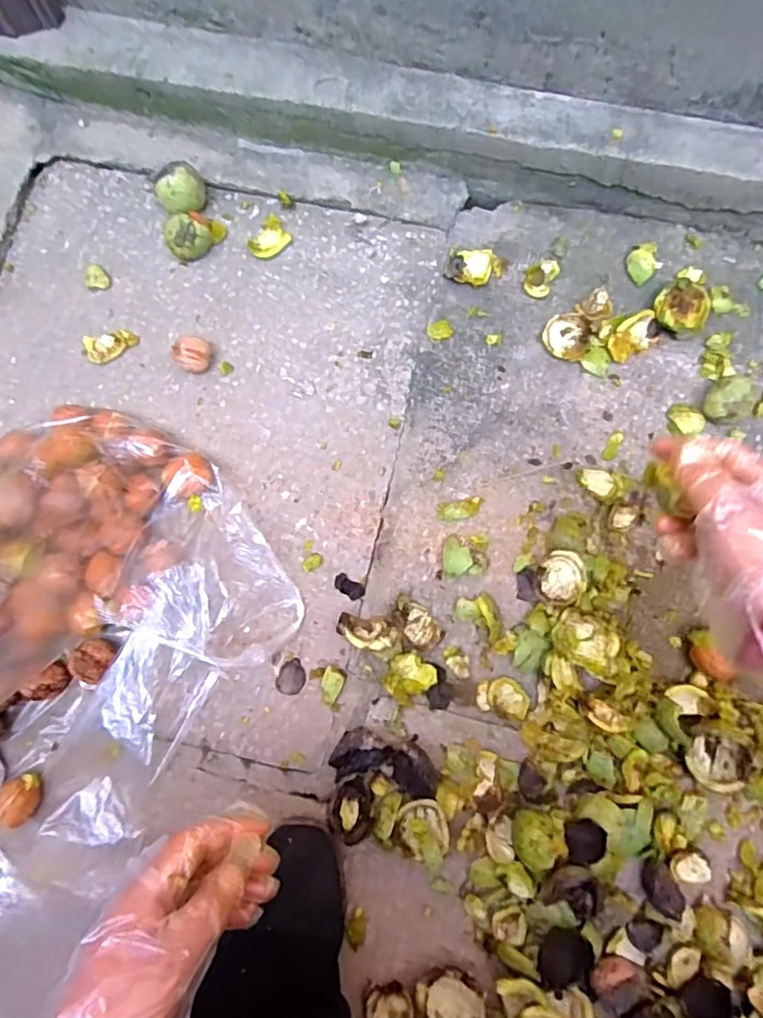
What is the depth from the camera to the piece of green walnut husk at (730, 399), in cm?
56.4
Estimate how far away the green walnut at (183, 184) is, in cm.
59.6
